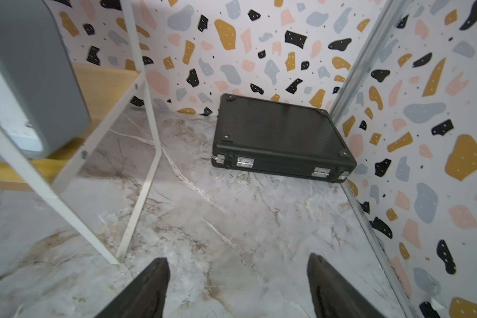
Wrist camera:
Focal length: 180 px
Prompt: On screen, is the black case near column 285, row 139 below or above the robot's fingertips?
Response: Above.

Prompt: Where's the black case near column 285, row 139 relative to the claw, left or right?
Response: Right.

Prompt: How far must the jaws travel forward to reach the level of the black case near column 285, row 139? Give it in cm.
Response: About 30.3 centimetres.

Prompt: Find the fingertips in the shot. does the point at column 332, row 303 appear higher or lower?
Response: Lower.

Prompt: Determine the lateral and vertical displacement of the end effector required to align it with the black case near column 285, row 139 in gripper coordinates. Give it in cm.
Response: Right by 9.4 centimetres; down by 4.5 centimetres.

